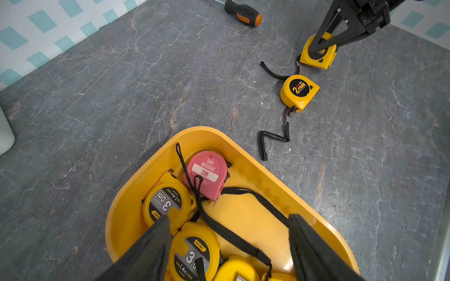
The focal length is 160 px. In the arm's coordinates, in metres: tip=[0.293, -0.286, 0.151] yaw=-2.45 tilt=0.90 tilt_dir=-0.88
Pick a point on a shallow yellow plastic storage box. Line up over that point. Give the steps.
Shallow yellow plastic storage box: at (238, 211)
Going straight down, the gripper lands at: (227, 218)
Offset right in the picture ~ 0.015 m
Offset up in the picture ~ 0.008 m
Picture right, in the arm's axes = (cos(yaw), sin(yaw)) = (cos(-2.45), sin(-2.45)) = (-0.770, -0.638)
Picture up, in the arm's axes = (-sin(yaw), cos(yaw)) = (0.638, -0.770)
Move = offset right * picture right + offset up * picture up = 0.015 * (-0.770, -0.638) + 0.008 * (0.638, -0.770) = (-0.006, -0.016) m
Goal = tip + move = (0.293, -0.286) + (-0.006, -0.016) = (0.287, -0.302) m
Distance to move = sqrt((-0.006)**2 + (-0.016)**2) = 0.017 m
Lined up before the move (within 0.02 m)? 0.017 < 0.02, so yes
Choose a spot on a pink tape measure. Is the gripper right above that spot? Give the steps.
Pink tape measure: at (207, 164)
Going straight down, the gripper lands at: (227, 218)
Offset right in the picture ~ -0.028 m
Offset up in the picture ~ 0.065 m
Picture right, in the arm's axes = (cos(yaw), sin(yaw)) = (cos(-2.45), sin(-2.45)) = (-0.770, -0.638)
Picture up, in the arm's axes = (-sin(yaw), cos(yaw)) = (0.638, -0.770)
Move = offset right * picture right + offset up * picture up = -0.028 * (-0.770, -0.638) + 0.065 * (0.638, -0.770) = (0.063, -0.032) m
Goal = tip + move = (0.293, -0.286) + (0.063, -0.032) = (0.356, -0.318) m
Distance to move = sqrt(0.063**2 + (-0.032)**2) = 0.071 m
Lined up (within 0.02 m)? 0.071 >= 0.02, so no
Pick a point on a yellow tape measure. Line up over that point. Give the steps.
Yellow tape measure: at (169, 199)
Going straight down, the gripper lands at: (227, 218)
Offset right in the picture ~ -0.072 m
Offset up in the picture ~ 0.021 m
Picture right, in the arm's axes = (cos(yaw), sin(yaw)) = (cos(-2.45), sin(-2.45)) = (-0.770, -0.638)
Picture up, in the arm's axes = (-sin(yaw), cos(yaw)) = (0.638, -0.770)
Move = offset right * picture right + offset up * picture up = -0.072 * (-0.770, -0.638) + 0.021 * (0.638, -0.770) = (0.069, 0.030) m
Goal = tip + move = (0.293, -0.286) + (0.069, 0.030) = (0.362, -0.256) m
Distance to move = sqrt(0.069**2 + 0.030**2) = 0.075 m
Lined up before the move (within 0.02 m)? 0.075 >= 0.02, so no
